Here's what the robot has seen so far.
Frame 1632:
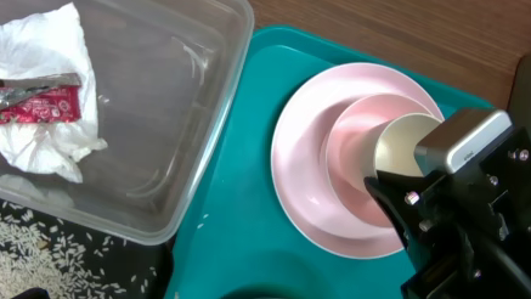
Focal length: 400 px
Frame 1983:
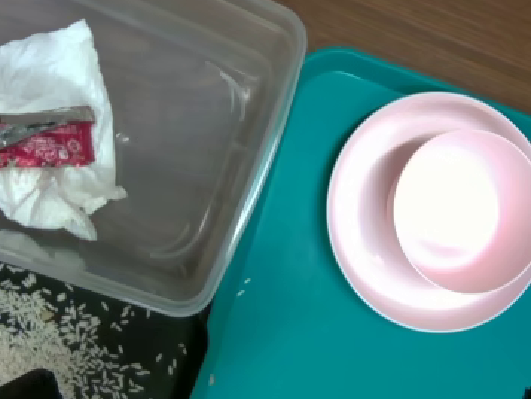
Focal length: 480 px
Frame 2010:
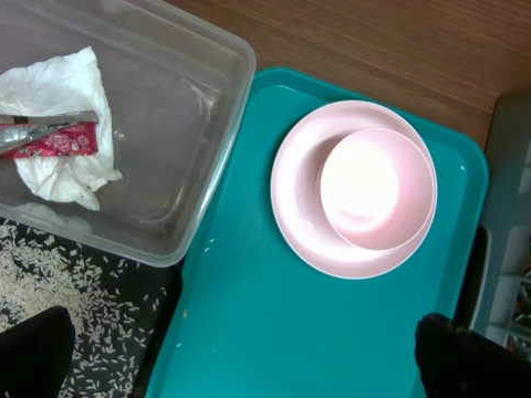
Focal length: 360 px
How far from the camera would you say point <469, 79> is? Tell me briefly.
It's about 44.0 centimeters away.
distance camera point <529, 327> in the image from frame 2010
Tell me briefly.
34.7 centimeters.
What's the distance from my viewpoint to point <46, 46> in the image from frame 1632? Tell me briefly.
About 32.2 centimeters.
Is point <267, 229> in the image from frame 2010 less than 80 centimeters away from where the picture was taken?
yes
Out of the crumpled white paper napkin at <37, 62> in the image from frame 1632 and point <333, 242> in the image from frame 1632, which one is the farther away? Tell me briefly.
I think point <333, 242> in the image from frame 1632.
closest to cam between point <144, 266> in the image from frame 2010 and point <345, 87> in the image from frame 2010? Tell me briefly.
Point <144, 266> in the image from frame 2010, I think.
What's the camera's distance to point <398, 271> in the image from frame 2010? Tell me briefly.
It's 41.2 centimeters away.
